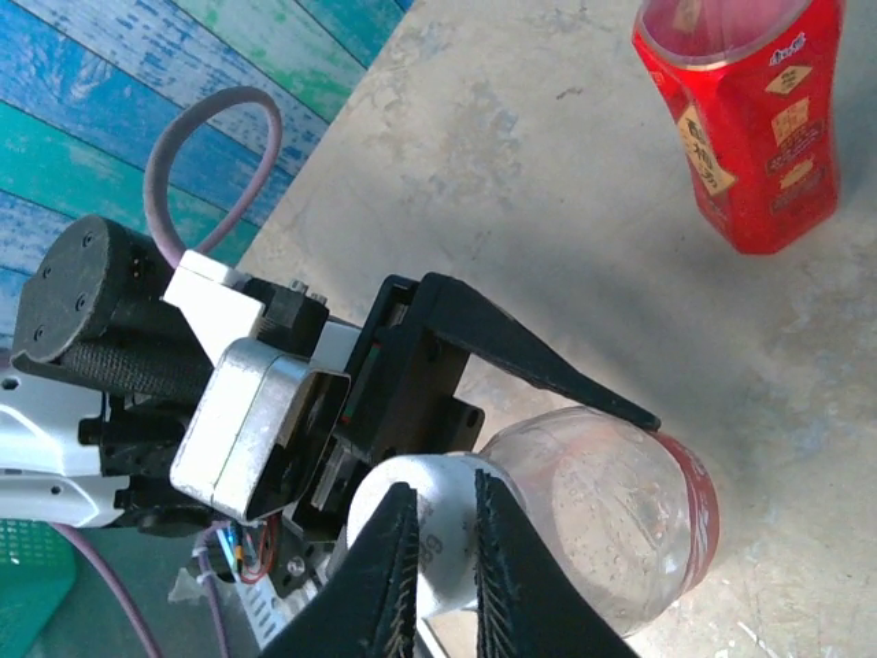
The lateral and vertical move bringing the gripper in line with the white cap located at (x=444, y=513) is 0.0 centimetres to the left and 0.2 centimetres down.
Along where the gripper points, the separation between its tips and the red-and-yellow bottle located at (x=746, y=124) is 15.4 centimetres.
Relative to where the jaws point in the wrist view, the red-and-yellow bottle located at (x=746, y=124) is 4.6 centimetres up.
To line the gripper up with the red-and-yellow bottle located at (x=746, y=124), it needs to move 11.7 centimetres to the right.
